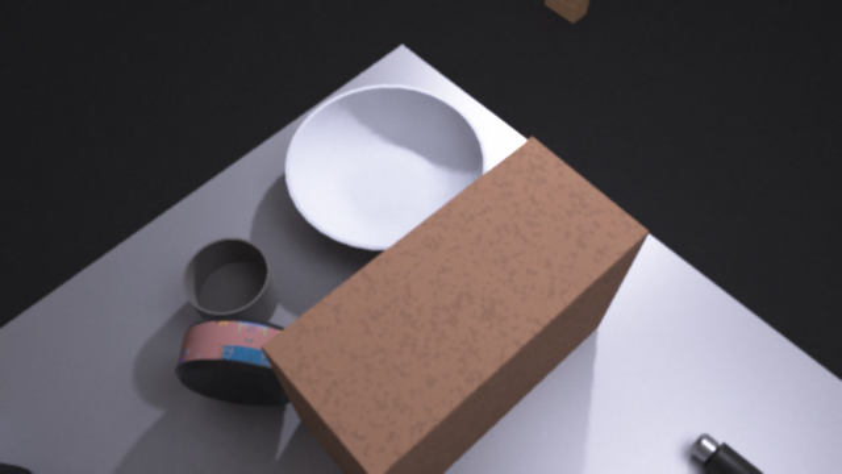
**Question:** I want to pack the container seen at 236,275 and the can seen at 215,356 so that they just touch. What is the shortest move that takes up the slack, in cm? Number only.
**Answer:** 1.7

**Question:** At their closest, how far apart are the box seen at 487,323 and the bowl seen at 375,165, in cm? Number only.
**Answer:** 2.7

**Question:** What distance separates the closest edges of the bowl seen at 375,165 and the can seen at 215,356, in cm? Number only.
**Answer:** 8.3

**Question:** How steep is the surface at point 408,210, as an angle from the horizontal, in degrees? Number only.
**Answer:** 0

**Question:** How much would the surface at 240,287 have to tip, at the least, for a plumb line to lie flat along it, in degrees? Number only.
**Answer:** 90

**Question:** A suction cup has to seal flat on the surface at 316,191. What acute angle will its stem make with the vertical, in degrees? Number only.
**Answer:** 40

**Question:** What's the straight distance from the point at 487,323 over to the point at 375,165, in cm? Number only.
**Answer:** 25.9

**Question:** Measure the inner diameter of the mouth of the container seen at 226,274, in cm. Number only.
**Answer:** 5.9

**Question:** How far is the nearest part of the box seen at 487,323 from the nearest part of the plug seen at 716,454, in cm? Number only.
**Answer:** 10.0

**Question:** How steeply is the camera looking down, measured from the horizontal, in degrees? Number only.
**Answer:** 60

